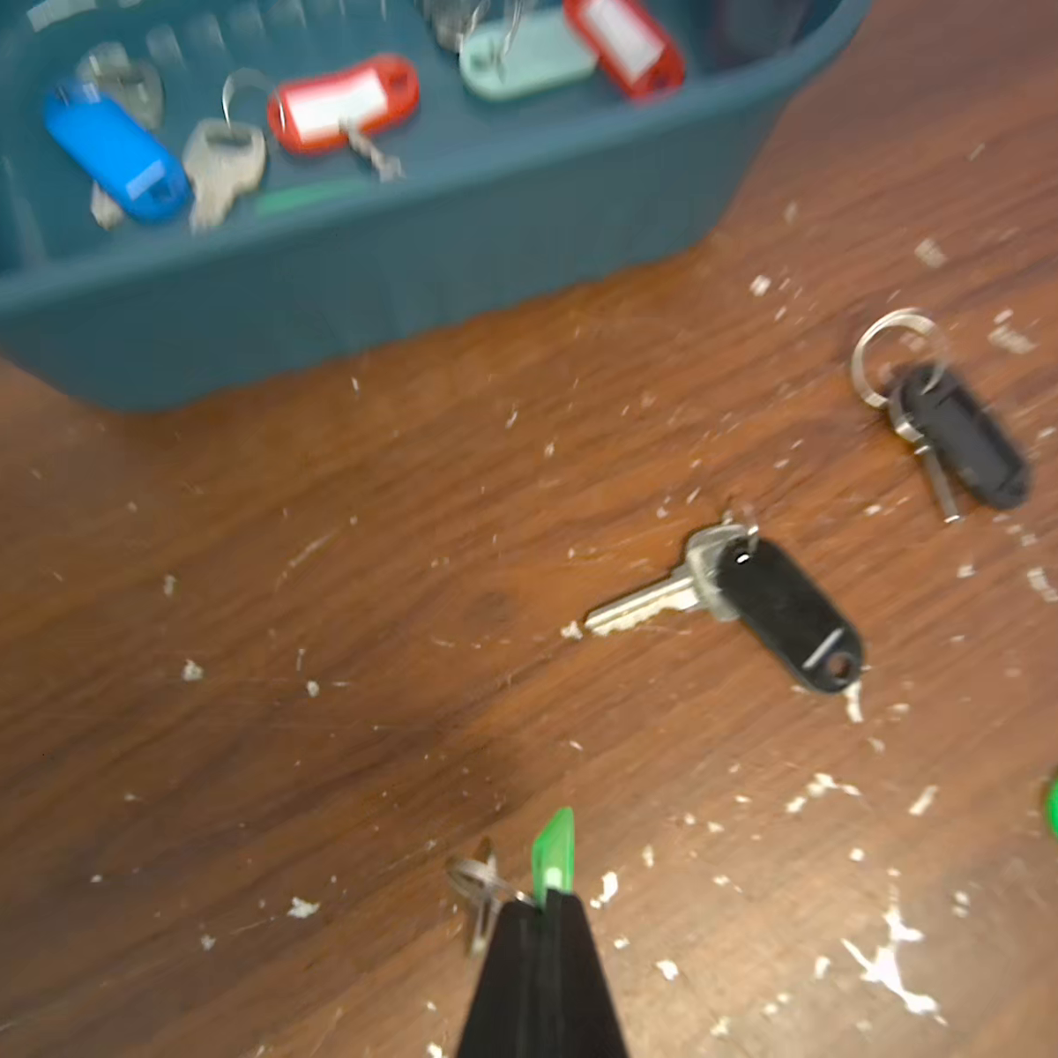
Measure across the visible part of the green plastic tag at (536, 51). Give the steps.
Actual size ~ 4.4 cm
Edge pixels: (461, 72), (582, 40)
Apparent size = sqrt((582 - 461)**2 + (72 - 40)**2) = 125 px
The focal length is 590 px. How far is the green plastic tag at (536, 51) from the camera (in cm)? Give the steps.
Depth = focal length * actual size / apparent size = 590 * 4.4 / 125 = 20.8 cm
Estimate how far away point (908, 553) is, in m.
0.178
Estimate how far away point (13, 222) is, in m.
0.179
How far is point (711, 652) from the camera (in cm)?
17.0
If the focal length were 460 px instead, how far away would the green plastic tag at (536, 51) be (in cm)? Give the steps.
Depth = focal length * actual size / apparent size = 460 * 4.4 / 125 = 16.2 cm
